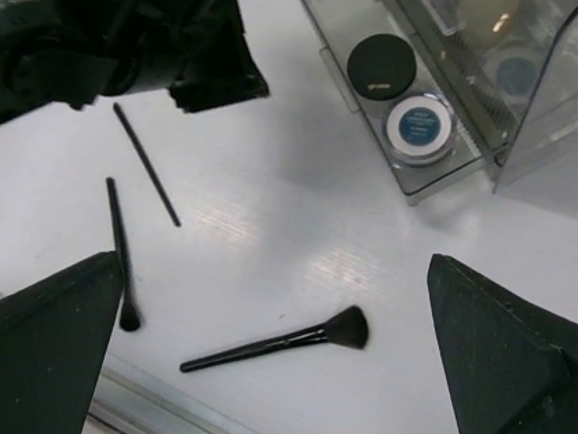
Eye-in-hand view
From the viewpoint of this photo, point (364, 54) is 0.483 m away.
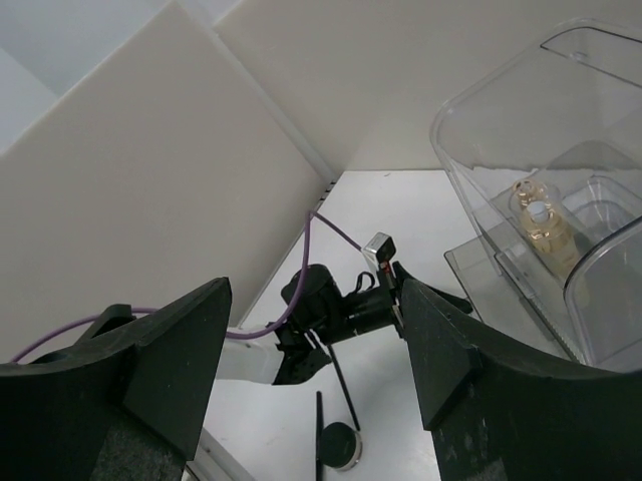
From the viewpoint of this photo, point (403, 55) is 0.665 m away.
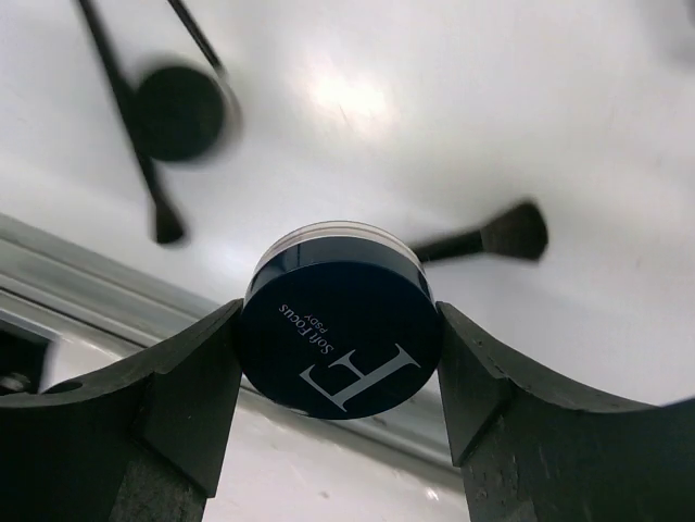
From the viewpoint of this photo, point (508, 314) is 0.278 m away.
